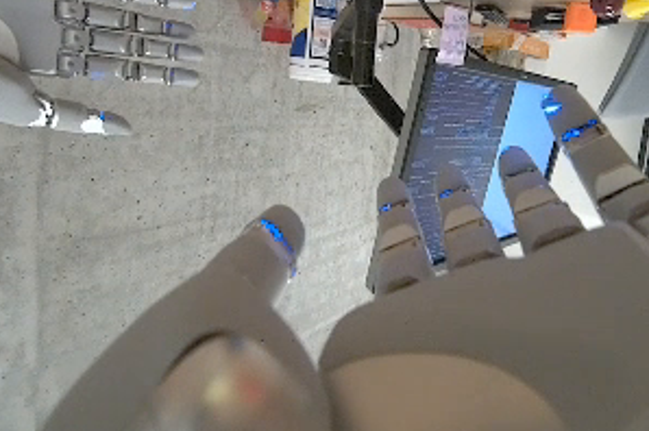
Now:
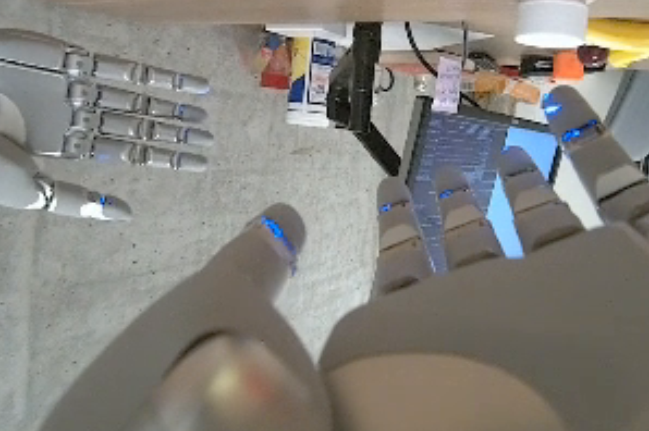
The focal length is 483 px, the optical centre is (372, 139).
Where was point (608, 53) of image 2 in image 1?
[624, 2]
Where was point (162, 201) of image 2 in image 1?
[165, 157]
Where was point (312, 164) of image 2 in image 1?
[316, 121]
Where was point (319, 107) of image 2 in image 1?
[321, 61]
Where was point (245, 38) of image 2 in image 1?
out of view
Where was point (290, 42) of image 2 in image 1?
out of view
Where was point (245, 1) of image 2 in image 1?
out of view
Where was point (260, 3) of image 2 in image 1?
out of view
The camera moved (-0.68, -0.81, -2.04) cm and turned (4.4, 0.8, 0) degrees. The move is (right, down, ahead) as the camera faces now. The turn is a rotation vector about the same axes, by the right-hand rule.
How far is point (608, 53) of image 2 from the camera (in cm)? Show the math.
In image 1: (624, 2)
Lens distortion: small, but non-square pixels can throw off triangulation
Depth ≈ 83.7 cm
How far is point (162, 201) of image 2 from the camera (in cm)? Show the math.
In image 1: (165, 157)
Lens distortion: small
With the camera's turn undone = (165, 157) rotated by (-4.4, -0.8, 0) degrees = (156, 195)
Disparity in x = 156 - 162 = -6 px, too small to triangulate
Depth ≈ 111.0 cm
